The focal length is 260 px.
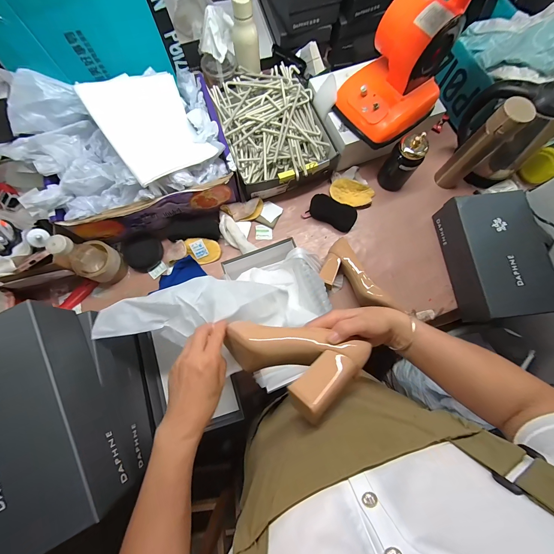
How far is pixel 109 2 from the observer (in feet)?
1.58

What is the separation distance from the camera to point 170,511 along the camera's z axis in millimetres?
284

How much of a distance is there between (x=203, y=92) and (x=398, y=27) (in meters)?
0.43

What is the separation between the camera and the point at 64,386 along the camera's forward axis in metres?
0.36

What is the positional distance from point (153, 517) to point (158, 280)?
49.8cm

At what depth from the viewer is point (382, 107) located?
601 millimetres

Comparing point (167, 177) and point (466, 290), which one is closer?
point (167, 177)

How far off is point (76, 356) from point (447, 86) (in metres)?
1.11

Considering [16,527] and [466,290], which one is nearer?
[16,527]

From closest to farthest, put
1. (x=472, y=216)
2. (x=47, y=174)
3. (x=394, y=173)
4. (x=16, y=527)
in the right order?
(x=16, y=527) < (x=47, y=174) < (x=472, y=216) < (x=394, y=173)

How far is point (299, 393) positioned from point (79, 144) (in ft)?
2.24

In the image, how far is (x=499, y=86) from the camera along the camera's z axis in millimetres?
606

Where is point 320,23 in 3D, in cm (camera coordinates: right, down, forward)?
(12.3, -72.9, 75.9)

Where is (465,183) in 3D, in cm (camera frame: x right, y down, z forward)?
(52.8, -26.2, 74.2)

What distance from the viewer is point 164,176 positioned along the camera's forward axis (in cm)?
56.4

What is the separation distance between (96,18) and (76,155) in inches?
10.01

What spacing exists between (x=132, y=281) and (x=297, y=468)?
597 mm

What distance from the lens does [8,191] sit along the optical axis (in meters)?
0.66

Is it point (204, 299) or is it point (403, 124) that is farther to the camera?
point (403, 124)

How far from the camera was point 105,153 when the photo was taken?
23.37 inches

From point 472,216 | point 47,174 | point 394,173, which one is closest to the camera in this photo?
point 47,174

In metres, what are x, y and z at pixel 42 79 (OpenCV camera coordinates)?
(-0.484, -0.407, 0.543)

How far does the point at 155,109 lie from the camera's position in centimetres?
60.3
